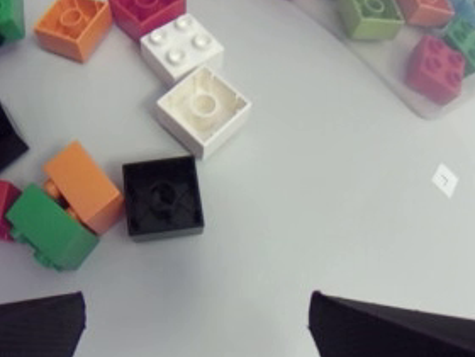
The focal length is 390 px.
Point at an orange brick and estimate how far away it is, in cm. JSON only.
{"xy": [78, 186], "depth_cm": 15.3}
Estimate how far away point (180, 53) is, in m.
0.18
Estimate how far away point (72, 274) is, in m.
0.17
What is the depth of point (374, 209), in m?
0.19
